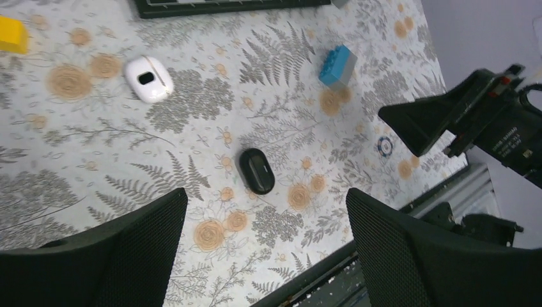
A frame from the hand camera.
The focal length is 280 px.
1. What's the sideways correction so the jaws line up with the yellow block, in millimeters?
247 to the left
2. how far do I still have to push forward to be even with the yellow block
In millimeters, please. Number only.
177
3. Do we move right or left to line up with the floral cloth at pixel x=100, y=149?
left
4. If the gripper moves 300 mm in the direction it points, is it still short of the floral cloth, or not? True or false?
false
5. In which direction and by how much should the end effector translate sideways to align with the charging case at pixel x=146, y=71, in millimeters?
144 to the left
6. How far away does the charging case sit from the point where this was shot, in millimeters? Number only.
316
